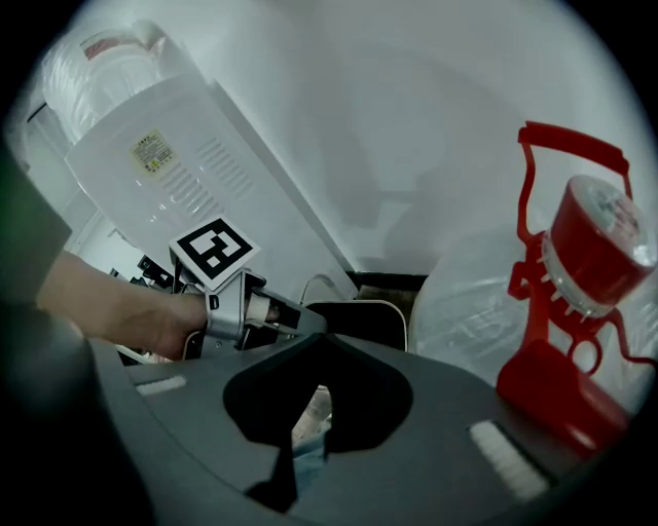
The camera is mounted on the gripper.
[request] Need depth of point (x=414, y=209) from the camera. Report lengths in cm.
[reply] 26.7 cm
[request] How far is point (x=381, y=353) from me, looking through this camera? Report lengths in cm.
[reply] 7.5 cm
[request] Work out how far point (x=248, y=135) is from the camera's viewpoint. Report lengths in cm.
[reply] 23.3 cm
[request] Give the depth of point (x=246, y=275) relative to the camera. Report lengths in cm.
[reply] 12.8 cm
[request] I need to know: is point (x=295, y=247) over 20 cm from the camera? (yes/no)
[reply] yes
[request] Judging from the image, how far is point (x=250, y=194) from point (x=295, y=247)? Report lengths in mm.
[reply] 153 mm
